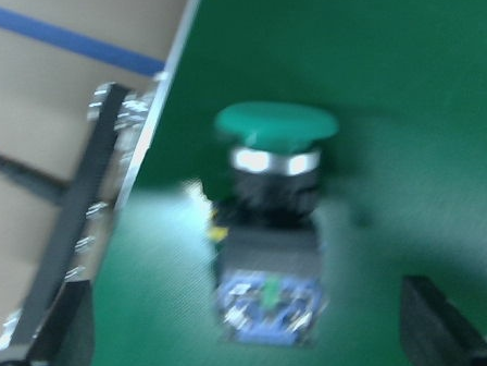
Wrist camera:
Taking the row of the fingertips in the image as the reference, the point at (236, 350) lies below it.
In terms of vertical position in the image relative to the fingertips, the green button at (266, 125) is further up.
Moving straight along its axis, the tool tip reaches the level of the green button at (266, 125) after 0.7 inches.
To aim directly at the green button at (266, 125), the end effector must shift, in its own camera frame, up.
